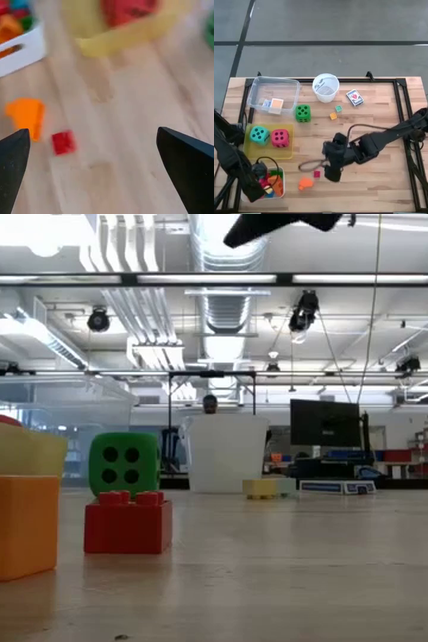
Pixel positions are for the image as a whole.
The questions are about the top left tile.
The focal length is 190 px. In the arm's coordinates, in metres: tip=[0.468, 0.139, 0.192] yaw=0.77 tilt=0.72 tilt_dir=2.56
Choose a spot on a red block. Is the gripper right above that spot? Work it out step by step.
Red block: pixel (64, 143)
Spot straight below the gripper: (111, 161)
Gap right in the image: about -0.068 m
Gap up in the image: about 0.027 m
Image right, in the arm's axes = (cos(yaw), sin(yaw)) = (cos(0.77), sin(0.77)) = (0.718, 0.696)
Image up, in the arm's axes = (-sin(yaw), cos(yaw)) = (-0.696, 0.718)
Move = gap right * image right + gap up * image up = -0.068 * (0.718, 0.696) + 0.027 * (-0.696, 0.718) = (-0.068, -0.028) m
Target = tip + move = (0.468, 0.139) + (-0.068, -0.028) = (0.400, 0.111) m
Length of the move = sqrt((-0.068)^2 + (-0.028)^2) = 0.074 m
Lined up (within 0.02 m)? 0.074 >= 0.02, so no
